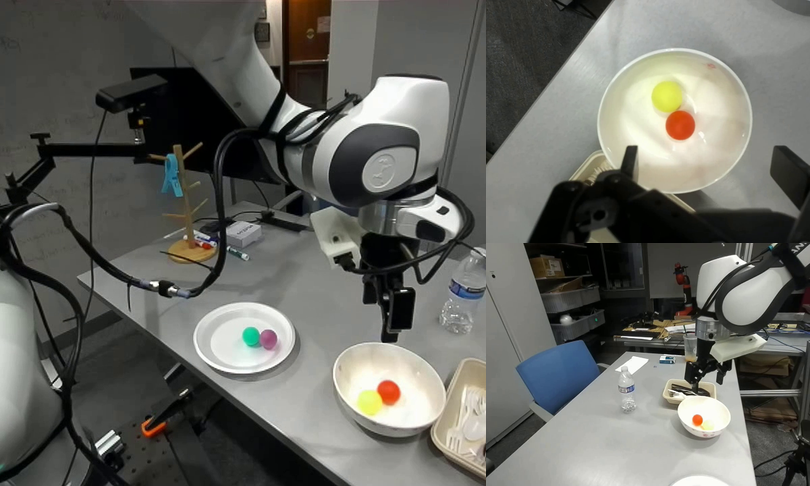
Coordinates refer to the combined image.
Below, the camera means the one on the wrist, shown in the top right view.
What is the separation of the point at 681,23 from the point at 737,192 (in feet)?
0.885

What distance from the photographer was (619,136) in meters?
0.325

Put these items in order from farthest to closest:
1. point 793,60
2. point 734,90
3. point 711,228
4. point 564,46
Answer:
point 564,46 → point 793,60 → point 734,90 → point 711,228

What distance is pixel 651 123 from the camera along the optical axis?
0.346 meters

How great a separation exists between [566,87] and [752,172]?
11.96 inches

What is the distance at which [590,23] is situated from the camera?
3.474ft

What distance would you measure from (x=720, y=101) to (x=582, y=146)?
214mm

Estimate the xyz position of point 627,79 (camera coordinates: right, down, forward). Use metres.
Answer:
(-0.024, -0.049, 0.290)

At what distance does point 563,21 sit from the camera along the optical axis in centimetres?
105.9

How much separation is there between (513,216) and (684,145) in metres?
0.326

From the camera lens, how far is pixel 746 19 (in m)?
0.308

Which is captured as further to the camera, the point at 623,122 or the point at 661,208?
the point at 623,122

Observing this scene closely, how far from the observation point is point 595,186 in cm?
11.9

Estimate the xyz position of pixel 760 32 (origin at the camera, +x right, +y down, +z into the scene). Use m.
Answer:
(0.144, -0.113, 0.312)

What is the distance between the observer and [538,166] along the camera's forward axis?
399 mm

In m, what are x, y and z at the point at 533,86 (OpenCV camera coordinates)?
(-0.531, -0.162, 1.168)

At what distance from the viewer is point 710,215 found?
9.5 cm

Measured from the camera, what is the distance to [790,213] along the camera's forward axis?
1.301 feet

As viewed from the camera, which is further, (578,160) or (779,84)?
(578,160)

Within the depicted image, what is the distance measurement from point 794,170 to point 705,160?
0.660 ft

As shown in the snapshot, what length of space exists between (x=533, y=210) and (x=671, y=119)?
0.295 metres

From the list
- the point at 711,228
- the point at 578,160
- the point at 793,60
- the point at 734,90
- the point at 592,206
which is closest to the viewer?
the point at 711,228

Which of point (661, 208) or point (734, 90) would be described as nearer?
point (661, 208)
